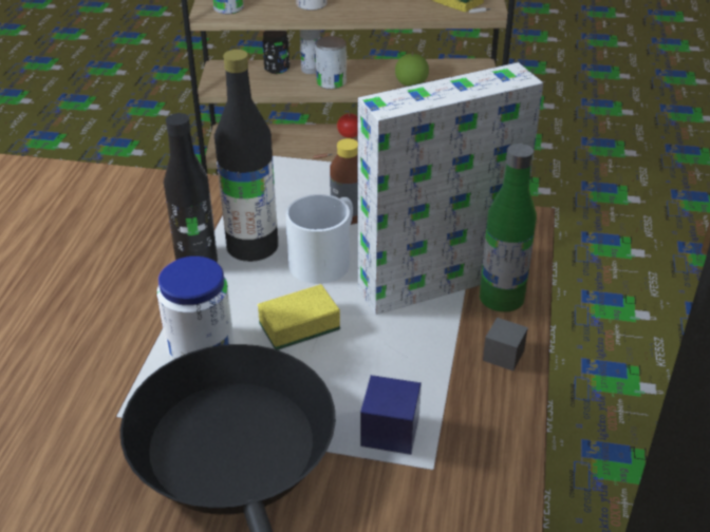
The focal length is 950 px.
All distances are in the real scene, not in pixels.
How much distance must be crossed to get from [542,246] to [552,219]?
7.0 cm

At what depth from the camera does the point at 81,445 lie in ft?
3.543

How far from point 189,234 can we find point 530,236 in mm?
450

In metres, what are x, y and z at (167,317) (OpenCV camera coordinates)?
(-0.224, 0.061, 1.128)

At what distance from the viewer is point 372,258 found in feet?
3.953

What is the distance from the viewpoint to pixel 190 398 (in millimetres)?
1131

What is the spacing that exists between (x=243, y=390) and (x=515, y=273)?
0.374 metres

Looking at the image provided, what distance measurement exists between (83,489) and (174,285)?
0.827 ft

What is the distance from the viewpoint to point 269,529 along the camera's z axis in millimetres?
935

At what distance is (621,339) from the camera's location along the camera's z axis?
98.13 inches

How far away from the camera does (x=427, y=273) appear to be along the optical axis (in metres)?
1.245

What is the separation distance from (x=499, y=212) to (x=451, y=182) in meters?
0.070

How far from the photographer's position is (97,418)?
1.112 metres

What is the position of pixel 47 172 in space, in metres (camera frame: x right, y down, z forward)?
(-0.500, -0.152, 1.524)

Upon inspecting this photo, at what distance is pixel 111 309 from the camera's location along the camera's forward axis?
126.3 centimetres

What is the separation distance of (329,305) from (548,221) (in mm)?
394

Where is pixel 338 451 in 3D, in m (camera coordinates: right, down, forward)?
(-0.019, 0.210, 1.074)

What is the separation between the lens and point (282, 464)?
1.054 metres
